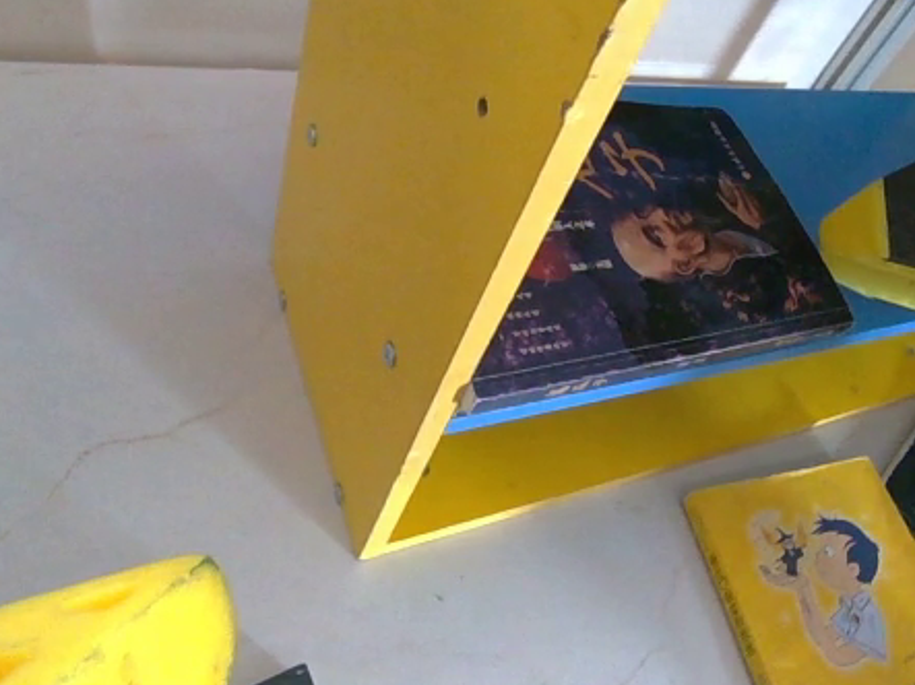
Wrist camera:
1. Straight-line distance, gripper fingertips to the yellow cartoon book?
44.6 centimetres.
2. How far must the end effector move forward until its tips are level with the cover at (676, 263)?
27.3 centimetres.
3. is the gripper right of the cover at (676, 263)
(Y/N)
N.
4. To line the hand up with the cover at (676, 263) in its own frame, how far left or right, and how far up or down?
4.4 centimetres right, 7.7 centimetres down.
